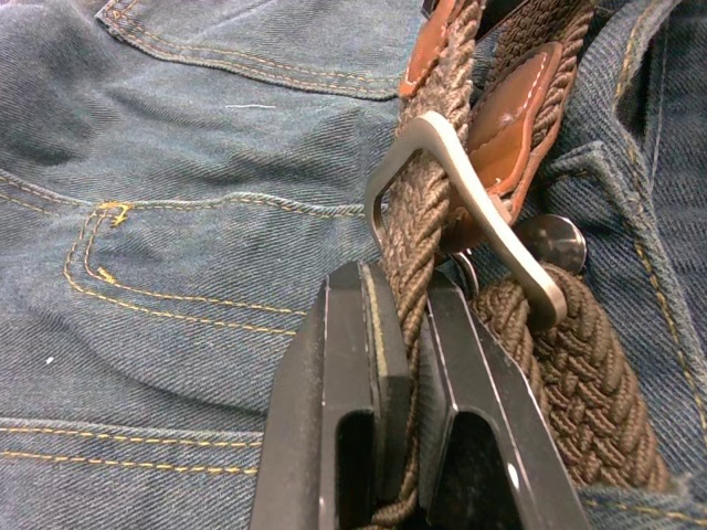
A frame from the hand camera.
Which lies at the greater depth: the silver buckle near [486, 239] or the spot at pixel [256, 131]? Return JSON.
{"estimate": "spot at pixel [256, 131]"}

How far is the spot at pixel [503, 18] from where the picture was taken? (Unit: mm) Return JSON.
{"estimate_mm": 99}

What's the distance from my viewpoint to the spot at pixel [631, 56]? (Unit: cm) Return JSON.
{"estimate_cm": 9.5}

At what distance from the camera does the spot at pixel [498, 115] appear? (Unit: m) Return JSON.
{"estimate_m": 0.089}

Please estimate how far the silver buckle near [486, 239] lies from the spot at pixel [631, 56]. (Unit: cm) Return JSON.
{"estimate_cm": 6.2}

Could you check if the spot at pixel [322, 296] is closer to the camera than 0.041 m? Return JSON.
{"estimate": false}

